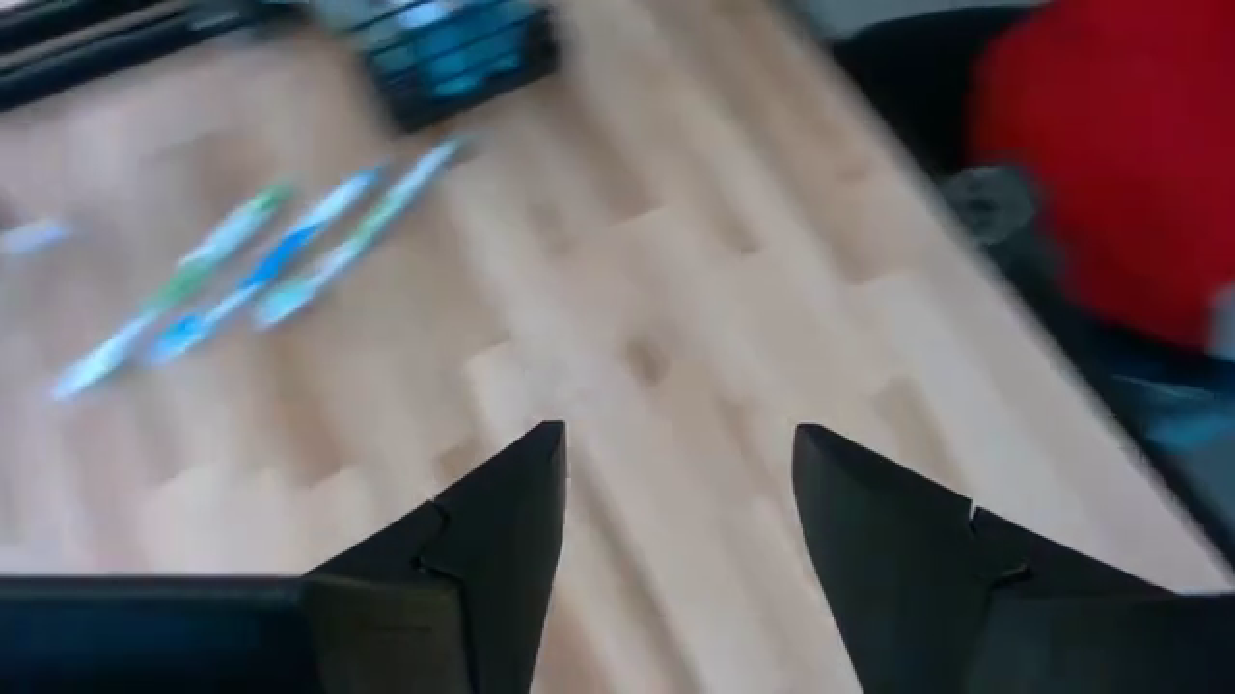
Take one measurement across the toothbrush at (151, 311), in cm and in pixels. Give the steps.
Real size ≈ 19.4 cm
Edges: (62, 398), (283, 185)
Size in the image = √((283 - 62)² + (398 - 185)²) = 307 px
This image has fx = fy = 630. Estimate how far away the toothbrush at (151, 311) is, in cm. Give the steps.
Distance from the camera = focal length · real size / size in the image = 630 · 19.4 / 307 = 39.8 cm
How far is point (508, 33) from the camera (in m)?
0.44
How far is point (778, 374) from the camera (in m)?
0.42
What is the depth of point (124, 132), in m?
0.46
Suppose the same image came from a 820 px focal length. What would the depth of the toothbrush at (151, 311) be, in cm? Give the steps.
Distance from the camera = focal length · real size / size in the image = 820 · 19.4 / 307 = 51.8 cm
